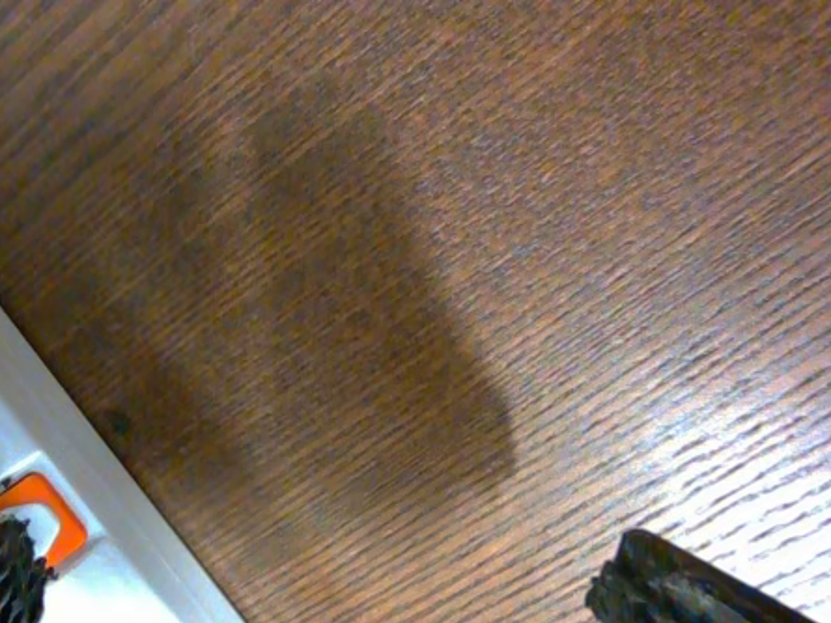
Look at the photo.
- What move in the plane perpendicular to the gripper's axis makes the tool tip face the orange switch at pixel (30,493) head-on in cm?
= left 5.2; up 0.1
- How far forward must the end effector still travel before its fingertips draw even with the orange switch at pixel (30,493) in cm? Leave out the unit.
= 1.3
